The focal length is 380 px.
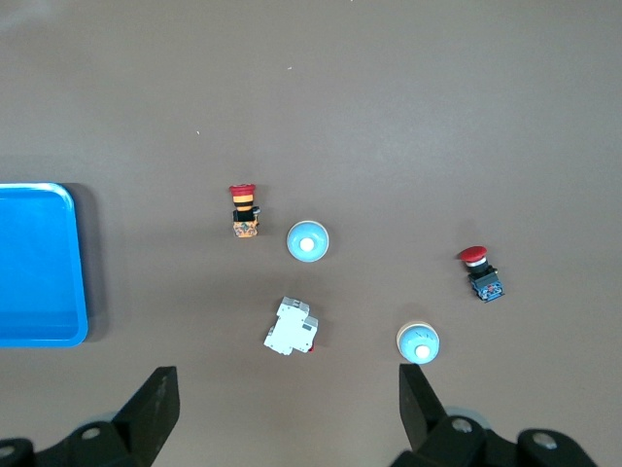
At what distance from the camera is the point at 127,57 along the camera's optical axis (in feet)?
1.829

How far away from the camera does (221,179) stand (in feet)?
1.895

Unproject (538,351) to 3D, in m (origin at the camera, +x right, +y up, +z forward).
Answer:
(0.357, -0.184, 0.589)

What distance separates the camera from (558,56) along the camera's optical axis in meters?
0.522

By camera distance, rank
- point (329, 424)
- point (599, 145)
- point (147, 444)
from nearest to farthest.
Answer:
point (147, 444) < point (599, 145) < point (329, 424)

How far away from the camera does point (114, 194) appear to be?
1.936ft

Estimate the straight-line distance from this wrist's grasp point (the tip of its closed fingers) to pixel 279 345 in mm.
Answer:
430

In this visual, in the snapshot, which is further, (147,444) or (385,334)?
(385,334)

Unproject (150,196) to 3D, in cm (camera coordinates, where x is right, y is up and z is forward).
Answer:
(-25.5, 6.1, 58.8)

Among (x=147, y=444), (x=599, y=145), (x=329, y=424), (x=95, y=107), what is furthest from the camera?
(x=329, y=424)

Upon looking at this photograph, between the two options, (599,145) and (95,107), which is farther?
(95,107)

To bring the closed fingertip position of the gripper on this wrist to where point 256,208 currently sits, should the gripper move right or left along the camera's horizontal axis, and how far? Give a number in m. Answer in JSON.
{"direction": "left", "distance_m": 0.074}

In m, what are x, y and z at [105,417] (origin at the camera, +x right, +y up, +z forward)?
(-0.364, -0.321, 0.653)

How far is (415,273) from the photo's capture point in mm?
583

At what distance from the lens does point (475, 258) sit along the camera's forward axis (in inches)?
21.31

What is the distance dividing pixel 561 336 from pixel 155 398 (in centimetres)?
64.4

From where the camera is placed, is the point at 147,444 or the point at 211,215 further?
the point at 211,215

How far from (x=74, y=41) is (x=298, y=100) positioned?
0.350 metres

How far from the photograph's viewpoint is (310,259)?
55.7 centimetres

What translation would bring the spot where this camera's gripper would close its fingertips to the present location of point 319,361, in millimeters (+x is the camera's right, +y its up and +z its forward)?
(21, -147, 451)

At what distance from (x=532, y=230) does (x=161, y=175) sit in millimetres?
571

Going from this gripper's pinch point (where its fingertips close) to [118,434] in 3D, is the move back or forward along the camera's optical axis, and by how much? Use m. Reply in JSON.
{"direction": "back", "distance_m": 0.060}

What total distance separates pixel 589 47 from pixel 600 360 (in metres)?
0.467

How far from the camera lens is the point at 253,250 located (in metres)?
0.592

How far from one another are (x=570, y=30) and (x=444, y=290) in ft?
1.328

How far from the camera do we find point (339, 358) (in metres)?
0.612

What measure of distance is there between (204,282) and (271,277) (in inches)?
4.31
